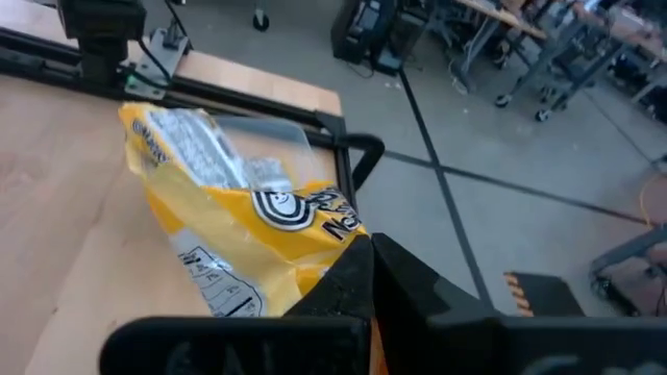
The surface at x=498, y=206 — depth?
Approximately 2.23 m.
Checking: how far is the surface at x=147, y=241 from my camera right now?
Looks like 0.37 m.
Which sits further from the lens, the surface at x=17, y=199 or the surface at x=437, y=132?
I think the surface at x=437, y=132.
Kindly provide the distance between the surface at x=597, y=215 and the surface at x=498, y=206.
Roughly 1.13 m.
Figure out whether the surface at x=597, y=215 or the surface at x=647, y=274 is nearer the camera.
Closer: the surface at x=647, y=274
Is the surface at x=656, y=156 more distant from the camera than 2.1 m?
yes
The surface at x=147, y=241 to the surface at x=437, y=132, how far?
Somewhere around 2.44 m.
